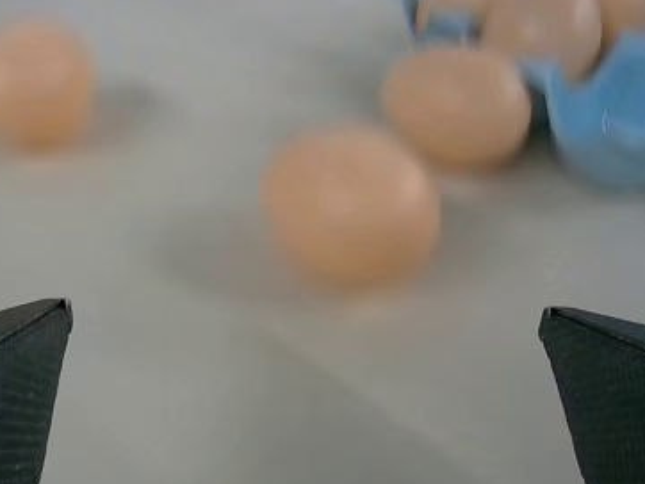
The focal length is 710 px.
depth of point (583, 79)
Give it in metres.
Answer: Roughly 0.251 m from the viewpoint.
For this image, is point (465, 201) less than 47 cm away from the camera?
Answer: yes
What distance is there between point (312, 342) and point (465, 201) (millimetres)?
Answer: Close to 91 mm.
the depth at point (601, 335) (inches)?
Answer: 3.6 in from the camera.
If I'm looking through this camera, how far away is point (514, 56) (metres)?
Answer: It's about 0.244 m away.
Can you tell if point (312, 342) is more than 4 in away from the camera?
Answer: yes
